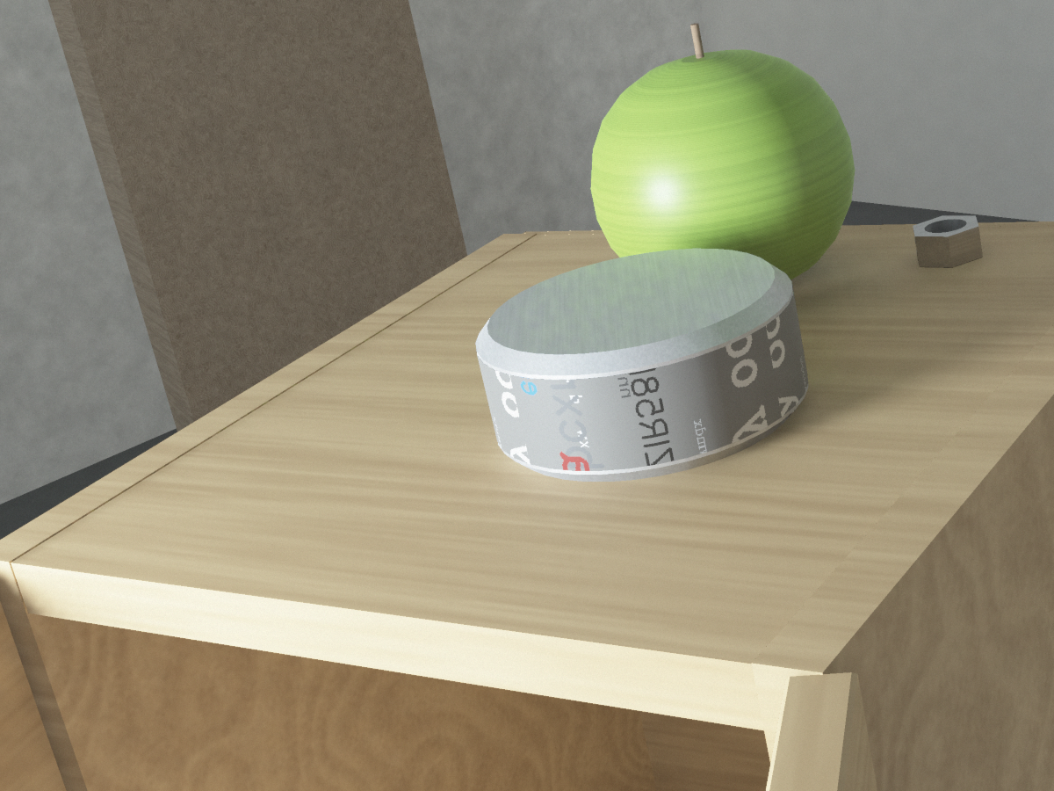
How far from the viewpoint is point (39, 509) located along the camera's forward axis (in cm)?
414.4

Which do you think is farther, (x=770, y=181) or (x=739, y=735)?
(x=739, y=735)

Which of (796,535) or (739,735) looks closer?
(796,535)

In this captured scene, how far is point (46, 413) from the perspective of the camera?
4.258 metres

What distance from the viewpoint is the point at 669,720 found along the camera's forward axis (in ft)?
2.483

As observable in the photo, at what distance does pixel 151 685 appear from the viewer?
0.541 meters

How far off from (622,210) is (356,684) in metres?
0.187

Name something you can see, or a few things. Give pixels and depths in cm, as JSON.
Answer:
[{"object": "nut", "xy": [948, 241], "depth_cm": 55.6}]

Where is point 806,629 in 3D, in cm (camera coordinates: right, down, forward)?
(5.7, 4.8, 37.3)

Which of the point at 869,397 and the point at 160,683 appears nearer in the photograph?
the point at 869,397

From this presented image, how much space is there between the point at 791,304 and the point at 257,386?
197mm

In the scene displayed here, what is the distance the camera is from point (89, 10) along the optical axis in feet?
9.318

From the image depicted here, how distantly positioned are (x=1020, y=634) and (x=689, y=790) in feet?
1.135

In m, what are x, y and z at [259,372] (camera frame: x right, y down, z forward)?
(-0.452, -0.039, 3.101)

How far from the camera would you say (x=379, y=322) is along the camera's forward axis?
2.065 feet

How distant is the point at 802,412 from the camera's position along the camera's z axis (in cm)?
47.9

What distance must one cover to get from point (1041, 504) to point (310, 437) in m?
0.210

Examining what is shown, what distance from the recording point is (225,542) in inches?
18.88
